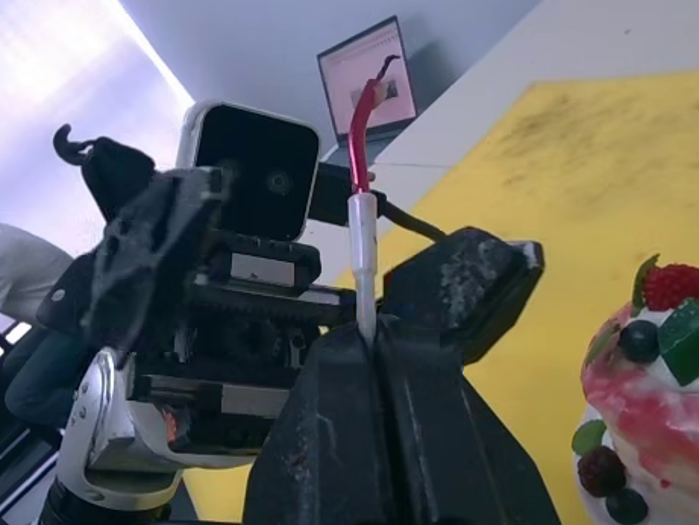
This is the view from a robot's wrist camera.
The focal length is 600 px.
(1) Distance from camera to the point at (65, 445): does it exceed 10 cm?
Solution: Yes
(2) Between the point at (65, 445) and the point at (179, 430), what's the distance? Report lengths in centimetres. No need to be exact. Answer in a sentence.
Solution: They're about 17 cm apart.
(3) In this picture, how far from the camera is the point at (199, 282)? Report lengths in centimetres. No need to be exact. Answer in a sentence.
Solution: The depth is 15 cm.
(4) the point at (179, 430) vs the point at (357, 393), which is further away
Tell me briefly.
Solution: Farther: the point at (179, 430)
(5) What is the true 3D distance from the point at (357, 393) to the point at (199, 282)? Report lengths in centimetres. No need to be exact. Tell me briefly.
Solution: Approximately 8 cm.
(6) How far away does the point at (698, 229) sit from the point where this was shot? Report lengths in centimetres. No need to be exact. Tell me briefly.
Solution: About 33 cm from the camera.
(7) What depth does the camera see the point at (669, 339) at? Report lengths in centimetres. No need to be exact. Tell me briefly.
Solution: Somewhere near 19 cm.
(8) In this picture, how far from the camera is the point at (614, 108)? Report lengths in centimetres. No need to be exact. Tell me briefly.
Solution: Looks like 48 cm.
